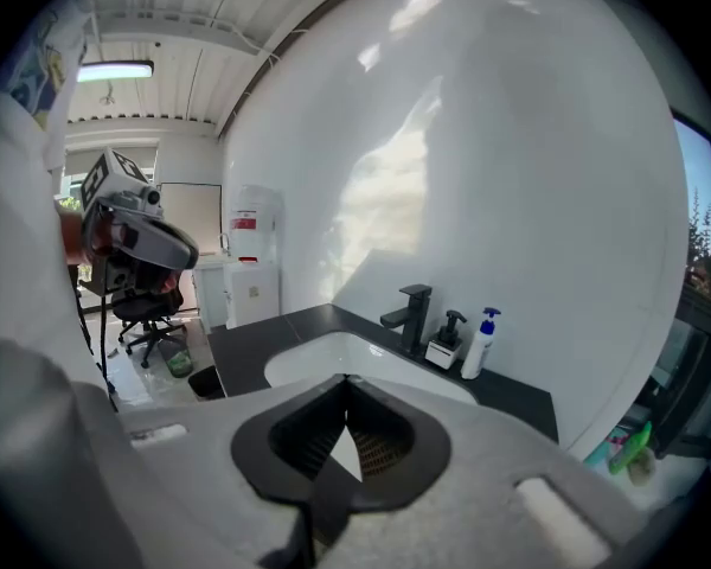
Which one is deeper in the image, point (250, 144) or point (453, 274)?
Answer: Point (250, 144)
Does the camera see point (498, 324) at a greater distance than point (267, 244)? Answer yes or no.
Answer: No
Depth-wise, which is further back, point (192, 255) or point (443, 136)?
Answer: Point (443, 136)
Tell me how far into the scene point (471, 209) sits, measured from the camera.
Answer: About 38.2cm
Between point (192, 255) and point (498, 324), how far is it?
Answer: About 58.1cm
